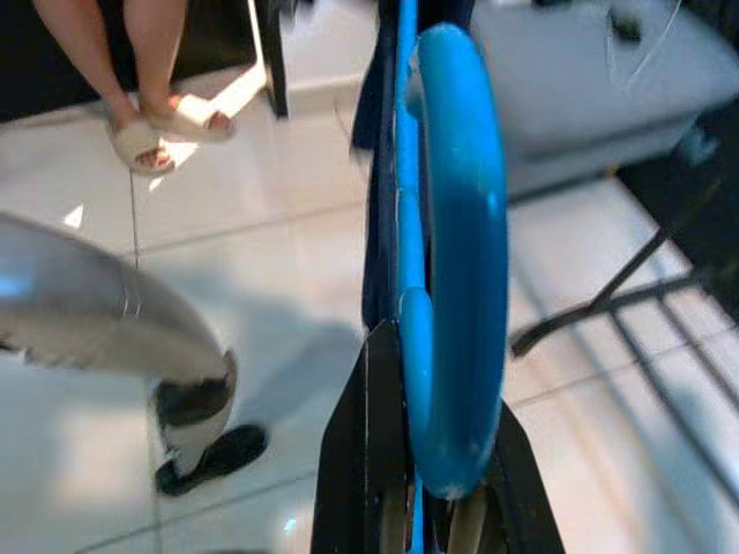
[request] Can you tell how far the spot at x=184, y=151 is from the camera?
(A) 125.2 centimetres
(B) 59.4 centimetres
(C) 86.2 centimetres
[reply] A
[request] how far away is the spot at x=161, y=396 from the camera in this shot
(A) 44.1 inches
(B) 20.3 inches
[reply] B
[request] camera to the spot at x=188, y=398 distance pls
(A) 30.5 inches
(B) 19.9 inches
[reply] B
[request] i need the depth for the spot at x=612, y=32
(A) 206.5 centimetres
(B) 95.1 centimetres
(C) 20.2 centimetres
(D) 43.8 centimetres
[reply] B
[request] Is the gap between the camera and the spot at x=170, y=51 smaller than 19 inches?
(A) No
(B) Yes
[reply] A
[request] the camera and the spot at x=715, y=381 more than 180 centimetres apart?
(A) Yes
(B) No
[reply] B
